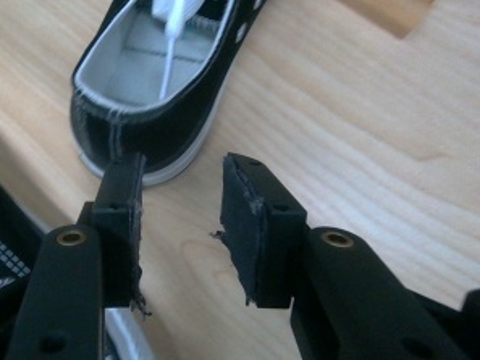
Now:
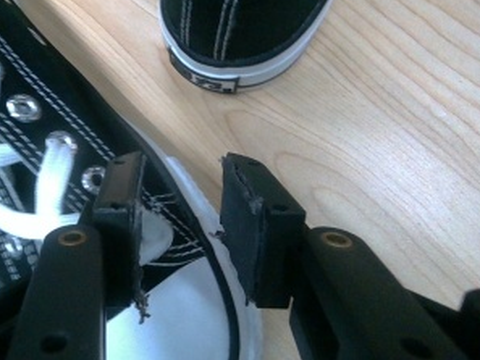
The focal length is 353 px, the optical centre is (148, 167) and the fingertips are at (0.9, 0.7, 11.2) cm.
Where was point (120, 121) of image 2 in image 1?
[33, 228]
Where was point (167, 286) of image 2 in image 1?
out of view
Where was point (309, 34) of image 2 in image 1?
[203, 134]
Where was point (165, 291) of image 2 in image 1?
out of view
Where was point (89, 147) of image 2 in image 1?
out of view
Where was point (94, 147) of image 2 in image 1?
[3, 260]
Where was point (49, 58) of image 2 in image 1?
out of view
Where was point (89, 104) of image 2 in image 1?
[2, 216]
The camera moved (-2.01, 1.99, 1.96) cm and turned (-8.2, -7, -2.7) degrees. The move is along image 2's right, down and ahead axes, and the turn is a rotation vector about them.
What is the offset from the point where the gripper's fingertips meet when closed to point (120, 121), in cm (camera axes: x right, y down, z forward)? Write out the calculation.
In image 1: (33, 228)
Lens distortion: small
Without the rotation = (33, 228) rotated by (8.2, 7, 2.7) degrees = (79, 172)
Parallax in y = 172 - 121 = 51 px
Pixels from centre = 172 - 167 = 5 px
Depth = (focal length * move down - pixels from centre * move ahead) / parallax = (353 * 1.99 - 5 * 1.96) / 51 = (702.47 - 9.8) / 51 = 692.67 / 51 = 13.6 cm
Right of the camera = (x - centre x) * depth / focal length = (120 - 148) * 13.6 / 353 = -1.1 cm
Down from the camera = (y - centre y) * depth / focal length = (121 - 167) * 13.6 / 353 = -1.8 cm
From the fingertips = (right, down, depth) - fingertips = (-1.1, -1.8, 13.6) - (0.9, 0.7, 11.2) = (-2.0, -2.5, 2.4) cm
Between the fingers? no
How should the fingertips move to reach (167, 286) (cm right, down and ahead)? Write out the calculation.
In image 1: out of view, so can't triangulate
Depth ~ 11.8 cm
Right of the camera = (x - centre x) * depth / focal length = (167 - 148) * 11.8 / 353 = 0.6 cm
Down from the camera = (y - centre y) * depth / focal length = (286 - 167) * 11.8 / 353 = 4.0 cm
From the fingertips = (right, down, depth) - fingertips = (0.6, 4.0, 11.8) - (0.9, 0.7, 11.2) = (-0.3, 3.3, 0.6) cm
Between the fingers? no
